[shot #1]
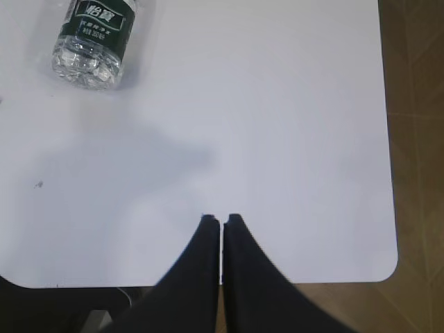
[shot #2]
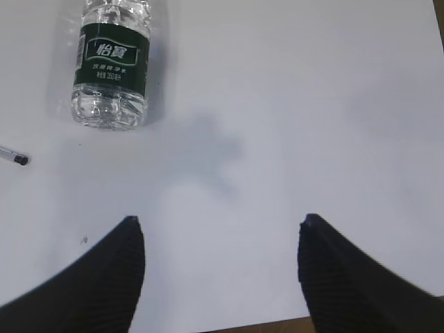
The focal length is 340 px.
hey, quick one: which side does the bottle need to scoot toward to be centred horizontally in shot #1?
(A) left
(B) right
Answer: B
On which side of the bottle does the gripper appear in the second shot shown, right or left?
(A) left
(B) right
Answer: B
